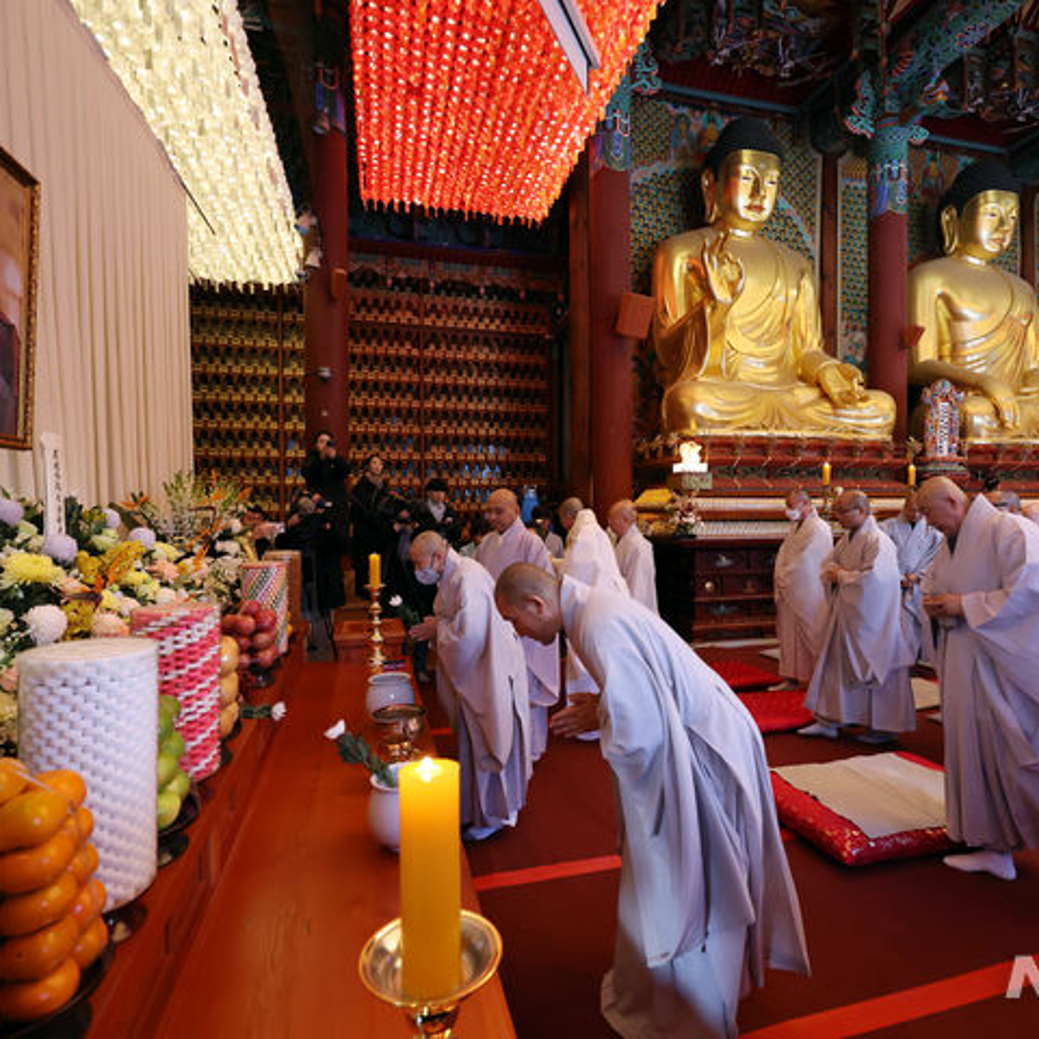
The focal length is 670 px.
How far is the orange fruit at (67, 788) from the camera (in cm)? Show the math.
Edges: (44, 771), (84, 805)
True span ≈ 6.2 cm
Span in pixels = √((84 − 44)² + (805 − 771)²) = 52 px
Depth = focal length × true span ÷ span in pixels = 670 × 6.2 ÷ 52 = 79.9 cm
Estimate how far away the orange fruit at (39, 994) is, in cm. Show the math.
Edges: (0, 1012), (80, 978)
True span ≈ 9.6 cm
Span in pixels = √((80 − 0)² + (1012 − 978)²) = 87 px
Depth = focal length × true span ÷ span in pixels = 670 × 9.6 ÷ 87 = 73.9 cm
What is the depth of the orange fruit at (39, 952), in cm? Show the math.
Edges: (0, 968), (80, 935)
True span ≈ 9.6 cm
Span in pixels = √((80 − 0)² + (968 − 935)²) = 87 px
Depth = focal length × true span ÷ span in pixels = 670 × 9.6 ÷ 87 = 73.9 cm
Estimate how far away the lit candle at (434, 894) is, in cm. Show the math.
Edges: (429, 757), (432, 1001)
True span ≈ 24.5 cm
Span in pixels = √((432 − 429)² + (1001 − 757)²) = 244 px
Depth = focal length × true span ÷ span in pixels = 670 × 24.5 ÷ 244 = 67.3 cm
